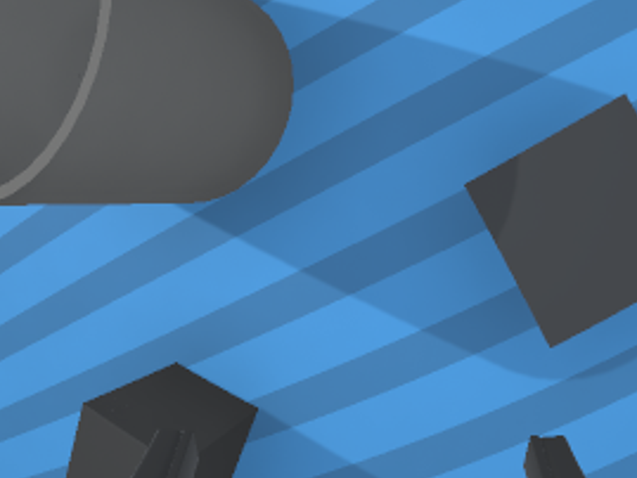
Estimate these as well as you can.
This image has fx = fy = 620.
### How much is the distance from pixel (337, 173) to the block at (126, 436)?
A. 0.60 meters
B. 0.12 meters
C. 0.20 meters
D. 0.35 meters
B

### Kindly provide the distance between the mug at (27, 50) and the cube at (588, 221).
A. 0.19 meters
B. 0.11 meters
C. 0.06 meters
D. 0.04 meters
A

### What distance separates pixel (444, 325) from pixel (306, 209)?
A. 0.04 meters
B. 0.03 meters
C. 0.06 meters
C

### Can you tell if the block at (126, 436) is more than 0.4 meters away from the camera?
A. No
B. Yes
A

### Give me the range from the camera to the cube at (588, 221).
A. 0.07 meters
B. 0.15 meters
B

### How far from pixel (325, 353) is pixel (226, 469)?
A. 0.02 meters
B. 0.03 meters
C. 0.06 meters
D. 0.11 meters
C

